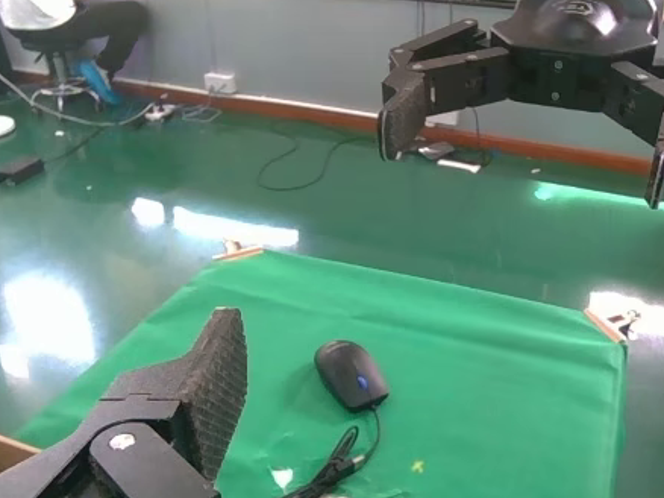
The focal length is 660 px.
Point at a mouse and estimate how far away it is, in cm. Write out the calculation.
Position in the image: (352, 375)
Edge pixels: (331, 392), (370, 357)
Span in pixels = sqrt((370 - 331)^2 + (392 - 357)^2) = 52 px
Real span ≈ 5.9 cm
Depth = focal length * real span / span in pixels = 660 * 5.9 / 52 = 74.9 cm
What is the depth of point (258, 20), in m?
3.40
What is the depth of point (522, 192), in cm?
291.5
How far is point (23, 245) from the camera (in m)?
2.42
